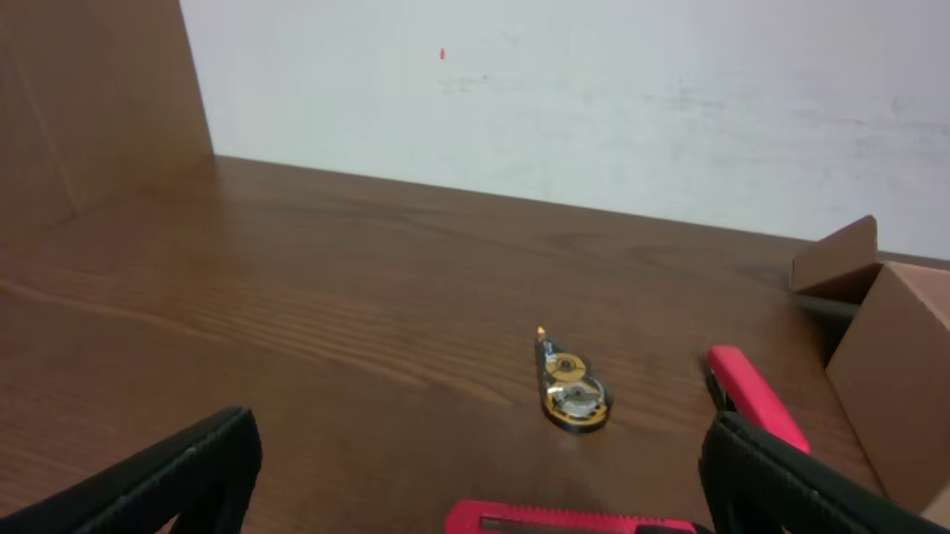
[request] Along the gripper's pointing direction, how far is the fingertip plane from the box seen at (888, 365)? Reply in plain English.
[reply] Still 17.3 cm.
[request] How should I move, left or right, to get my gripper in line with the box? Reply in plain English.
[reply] My answer: right.
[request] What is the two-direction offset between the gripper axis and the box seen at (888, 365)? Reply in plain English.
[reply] It's 25.9 cm to the right and 11.6 cm down in the gripper's frame.
